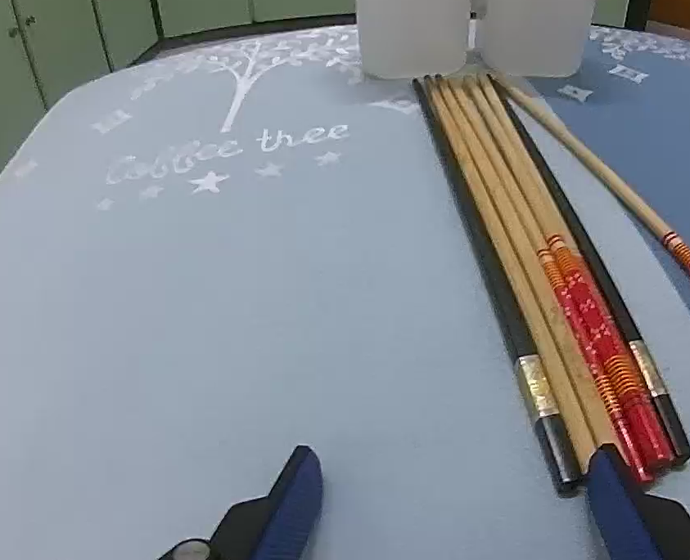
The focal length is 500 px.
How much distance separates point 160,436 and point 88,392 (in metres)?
0.036

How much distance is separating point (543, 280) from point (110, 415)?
0.145 m

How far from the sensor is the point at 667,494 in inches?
3.97

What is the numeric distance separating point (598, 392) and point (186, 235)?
0.525 ft

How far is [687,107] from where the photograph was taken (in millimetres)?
246

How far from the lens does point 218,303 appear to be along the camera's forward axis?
167mm

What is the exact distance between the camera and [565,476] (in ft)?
0.352

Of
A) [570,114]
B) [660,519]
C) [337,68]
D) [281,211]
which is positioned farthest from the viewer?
[337,68]

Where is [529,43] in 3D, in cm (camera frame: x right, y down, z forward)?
(10.3, -14.4, 26.2)

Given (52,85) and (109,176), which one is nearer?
(109,176)

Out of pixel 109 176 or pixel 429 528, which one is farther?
pixel 109 176

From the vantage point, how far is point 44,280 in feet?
0.630

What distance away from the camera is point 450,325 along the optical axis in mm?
149

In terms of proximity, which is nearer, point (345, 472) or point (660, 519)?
point (660, 519)

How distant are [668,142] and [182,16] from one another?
7.534 ft

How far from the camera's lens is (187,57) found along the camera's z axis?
1.167ft

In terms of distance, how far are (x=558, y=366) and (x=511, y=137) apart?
0.410ft

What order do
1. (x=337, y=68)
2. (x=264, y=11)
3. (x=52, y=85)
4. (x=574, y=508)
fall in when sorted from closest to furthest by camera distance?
1. (x=574, y=508)
2. (x=337, y=68)
3. (x=52, y=85)
4. (x=264, y=11)

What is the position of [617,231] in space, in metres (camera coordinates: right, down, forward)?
(0.103, -0.020, 0.171)

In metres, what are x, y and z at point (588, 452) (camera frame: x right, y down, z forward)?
(0.060, 0.043, 0.110)

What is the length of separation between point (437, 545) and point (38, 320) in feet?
0.556

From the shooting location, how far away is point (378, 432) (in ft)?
0.419

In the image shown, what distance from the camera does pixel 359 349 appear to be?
147 millimetres
